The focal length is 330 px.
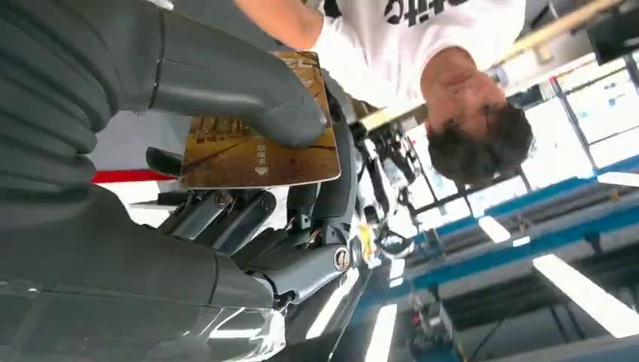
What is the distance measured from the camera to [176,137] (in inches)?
53.51

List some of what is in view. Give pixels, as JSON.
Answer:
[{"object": "card", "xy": [259, 139]}]

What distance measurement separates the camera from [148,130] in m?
1.359

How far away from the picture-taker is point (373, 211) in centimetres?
201.1

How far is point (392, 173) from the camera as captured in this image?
4786 mm

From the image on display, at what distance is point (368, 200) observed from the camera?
1965 millimetres
